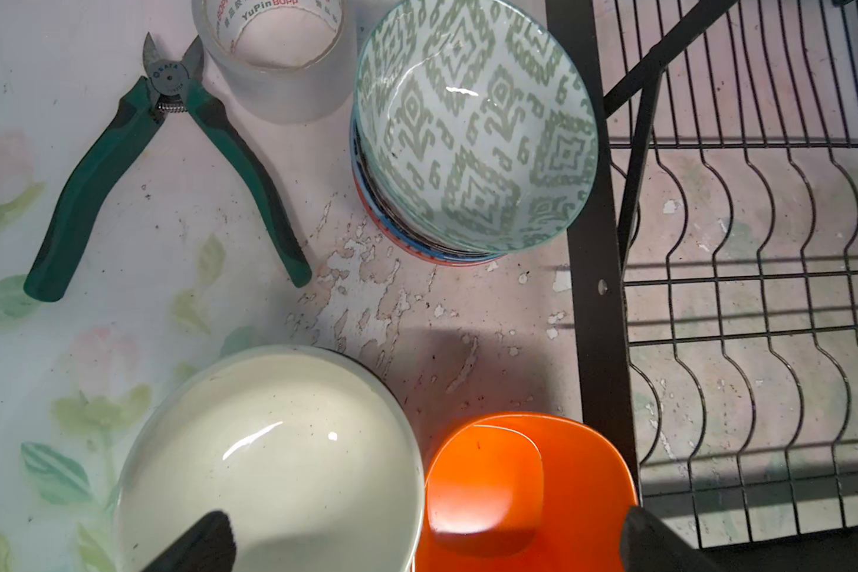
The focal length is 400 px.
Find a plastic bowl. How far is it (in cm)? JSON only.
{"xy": [282, 442], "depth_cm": 20.6}
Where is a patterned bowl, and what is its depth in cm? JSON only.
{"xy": [474, 118], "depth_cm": 23.8}
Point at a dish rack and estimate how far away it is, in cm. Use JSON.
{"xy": [785, 236], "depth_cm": 30.8}
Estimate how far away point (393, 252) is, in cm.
27.3
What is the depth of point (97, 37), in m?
0.265
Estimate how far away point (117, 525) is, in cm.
15.6
